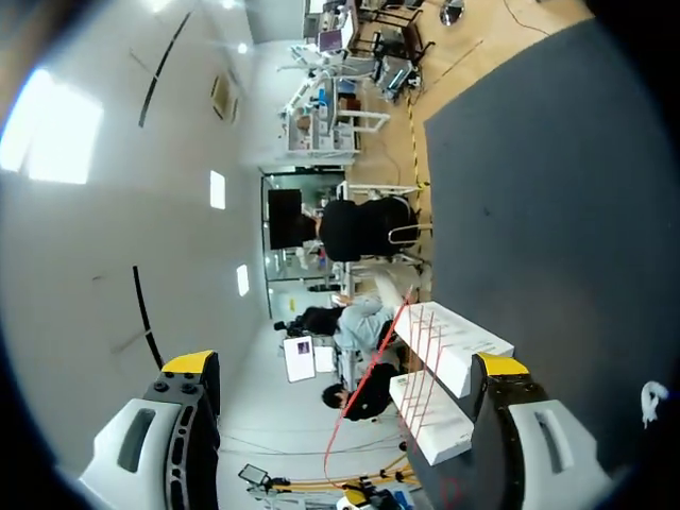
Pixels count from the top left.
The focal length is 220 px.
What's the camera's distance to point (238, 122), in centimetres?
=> 374.0 cm, roughly.
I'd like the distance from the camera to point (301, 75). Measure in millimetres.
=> Close to 3720 mm.
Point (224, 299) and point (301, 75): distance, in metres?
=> I get 4.975 m.
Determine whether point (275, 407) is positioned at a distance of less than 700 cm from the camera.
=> yes
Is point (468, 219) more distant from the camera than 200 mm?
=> yes
